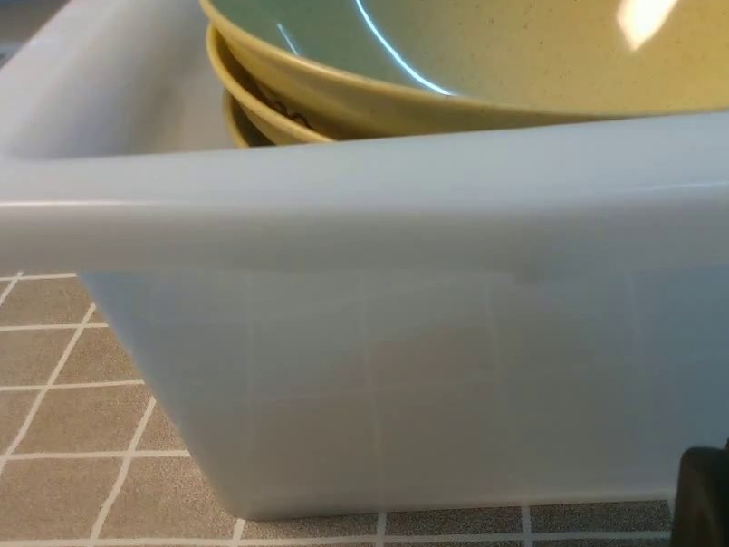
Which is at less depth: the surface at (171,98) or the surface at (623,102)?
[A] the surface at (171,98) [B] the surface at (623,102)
[A] the surface at (171,98)
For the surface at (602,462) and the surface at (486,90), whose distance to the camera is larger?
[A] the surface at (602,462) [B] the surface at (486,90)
[B] the surface at (486,90)
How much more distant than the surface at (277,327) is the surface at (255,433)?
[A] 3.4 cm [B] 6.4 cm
[A] 3.4 cm
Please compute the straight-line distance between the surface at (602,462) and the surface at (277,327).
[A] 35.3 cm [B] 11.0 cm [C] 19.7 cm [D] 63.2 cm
[B] 11.0 cm
